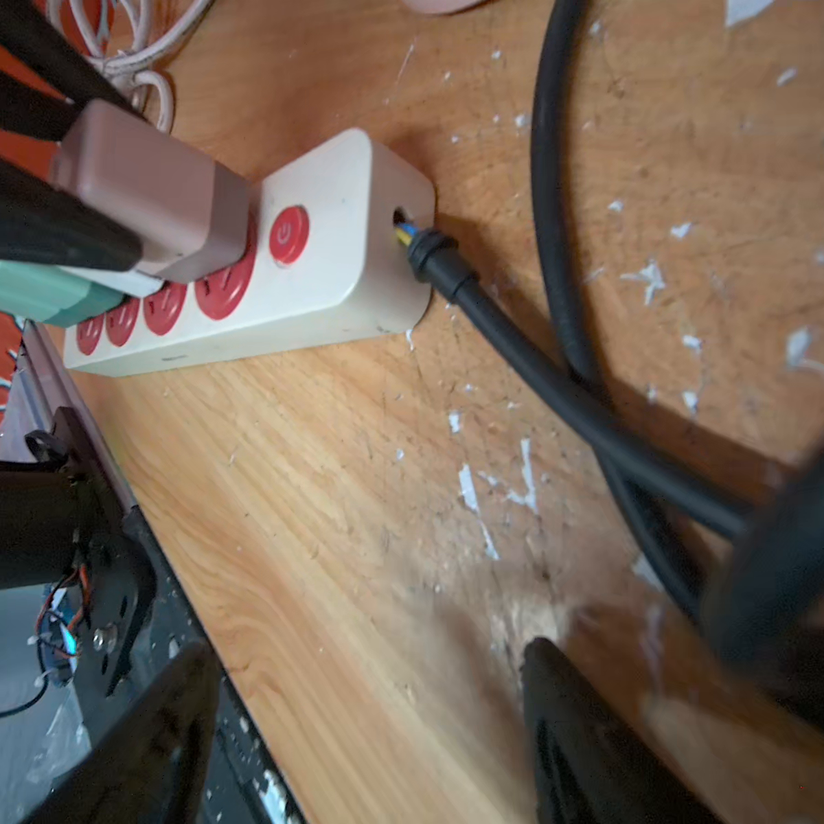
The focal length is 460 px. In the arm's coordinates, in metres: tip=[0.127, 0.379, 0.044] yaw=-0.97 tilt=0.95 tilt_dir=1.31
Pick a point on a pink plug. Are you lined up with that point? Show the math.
Pink plug: pixel (149, 182)
Spot straight below the gripper: (451, 634)
Error right in the image ≈ -0.042 m
Error up in the image ≈ 0.104 m
Image right, in the arm's axes = (cos(yaw), sin(yaw)) = (cos(-0.97), sin(-0.97)) = (0.565, -0.825)
Image up, in the arm's axes = (-sin(yaw), cos(yaw)) = (0.825, 0.565)
Move = error right × image right + error up × image up = -0.042 × (0.565, -0.825) + 0.104 × (0.825, 0.565) = (0.062, 0.093) m
Target = tip + move = (0.127, 0.379) + (0.062, 0.093) = (0.189, 0.472) m
Length of the move = √(0.062² + 0.093²) = 0.112 m
Lined up (within 0.02 m)? 0.112 ≥ 0.02, so no
